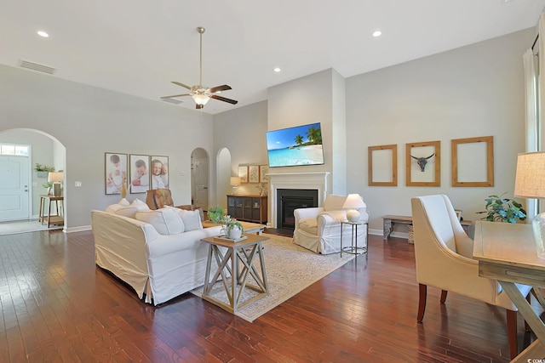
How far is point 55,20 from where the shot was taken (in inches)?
147

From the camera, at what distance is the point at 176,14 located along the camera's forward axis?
3.62 meters

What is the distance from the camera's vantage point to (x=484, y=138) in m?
4.44

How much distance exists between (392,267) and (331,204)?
66.8 inches

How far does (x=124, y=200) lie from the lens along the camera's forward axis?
12.6 feet

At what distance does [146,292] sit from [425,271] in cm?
263

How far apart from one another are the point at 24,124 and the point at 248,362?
687cm

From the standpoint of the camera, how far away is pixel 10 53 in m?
4.68

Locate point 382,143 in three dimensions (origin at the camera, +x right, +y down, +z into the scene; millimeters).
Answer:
(2398, -833, 5527)

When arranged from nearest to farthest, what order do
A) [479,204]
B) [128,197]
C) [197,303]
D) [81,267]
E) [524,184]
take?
[524,184] → [197,303] → [81,267] → [479,204] → [128,197]

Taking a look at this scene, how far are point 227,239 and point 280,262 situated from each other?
1.50 metres

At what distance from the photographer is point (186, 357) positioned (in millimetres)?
1764

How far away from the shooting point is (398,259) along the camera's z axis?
3916 millimetres

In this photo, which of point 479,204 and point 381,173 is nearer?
point 479,204

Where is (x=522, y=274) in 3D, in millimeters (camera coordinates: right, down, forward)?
(1217, 452, 1237)

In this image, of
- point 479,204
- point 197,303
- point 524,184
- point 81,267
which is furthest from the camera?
point 479,204

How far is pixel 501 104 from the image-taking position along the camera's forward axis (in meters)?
4.32

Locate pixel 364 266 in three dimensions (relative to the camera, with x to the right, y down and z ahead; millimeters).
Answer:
(1321, 1218, 3635)

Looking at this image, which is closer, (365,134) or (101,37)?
(101,37)

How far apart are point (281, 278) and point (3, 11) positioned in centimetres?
525

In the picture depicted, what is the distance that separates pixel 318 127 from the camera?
18.4ft

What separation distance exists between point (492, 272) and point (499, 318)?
145cm

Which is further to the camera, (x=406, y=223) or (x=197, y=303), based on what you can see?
(x=406, y=223)
